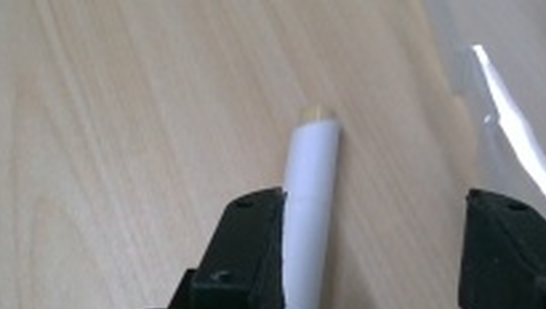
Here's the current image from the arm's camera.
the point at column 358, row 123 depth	16.2cm
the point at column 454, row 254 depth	14.0cm
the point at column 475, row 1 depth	17.8cm
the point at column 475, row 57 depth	16.7cm
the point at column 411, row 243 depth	14.3cm
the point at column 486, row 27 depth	17.2cm
